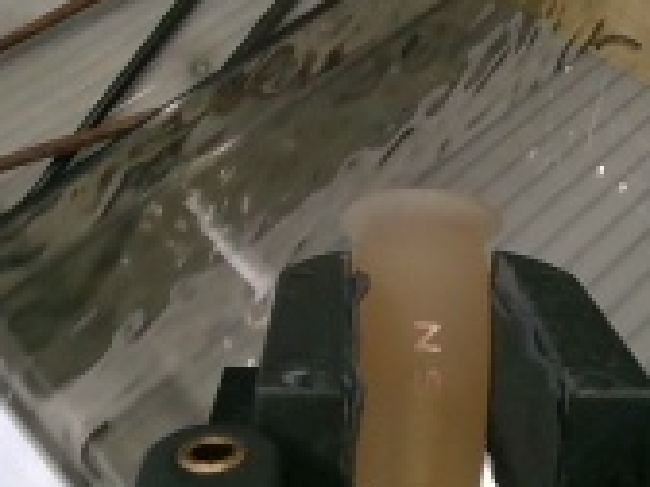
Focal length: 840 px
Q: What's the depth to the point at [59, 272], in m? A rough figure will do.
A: 0.22 m.
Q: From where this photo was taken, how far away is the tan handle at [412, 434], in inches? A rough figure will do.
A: 3 in.
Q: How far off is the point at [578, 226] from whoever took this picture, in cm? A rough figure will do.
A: 28 cm.
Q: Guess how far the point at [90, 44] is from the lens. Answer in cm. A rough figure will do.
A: 34 cm.
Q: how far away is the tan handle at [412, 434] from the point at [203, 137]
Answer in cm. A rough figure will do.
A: 16 cm.
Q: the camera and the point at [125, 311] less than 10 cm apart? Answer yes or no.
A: No.
